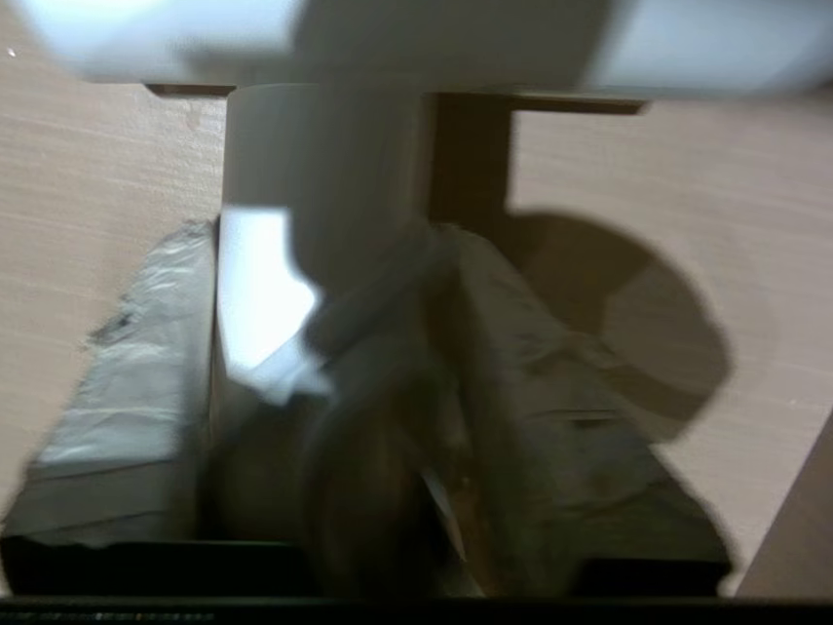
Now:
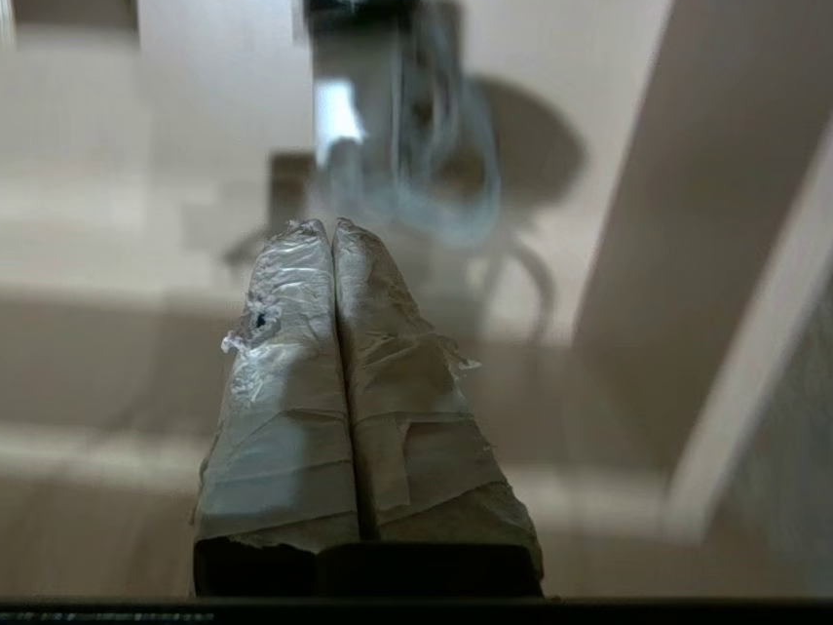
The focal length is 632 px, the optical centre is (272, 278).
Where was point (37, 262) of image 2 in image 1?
out of view
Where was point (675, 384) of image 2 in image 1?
out of view
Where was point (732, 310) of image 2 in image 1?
out of view
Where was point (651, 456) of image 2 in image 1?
out of view
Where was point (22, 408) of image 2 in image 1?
out of view
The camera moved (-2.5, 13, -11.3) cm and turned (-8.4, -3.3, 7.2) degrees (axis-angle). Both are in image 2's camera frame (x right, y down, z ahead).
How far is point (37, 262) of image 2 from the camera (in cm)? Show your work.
Same point in image 1: out of view, so can't triangulate
Estimated depth ≈ 36.5 cm
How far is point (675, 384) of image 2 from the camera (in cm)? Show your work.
Same point in image 1: out of view, so can't triangulate
Estimated depth ≈ 24.7 cm
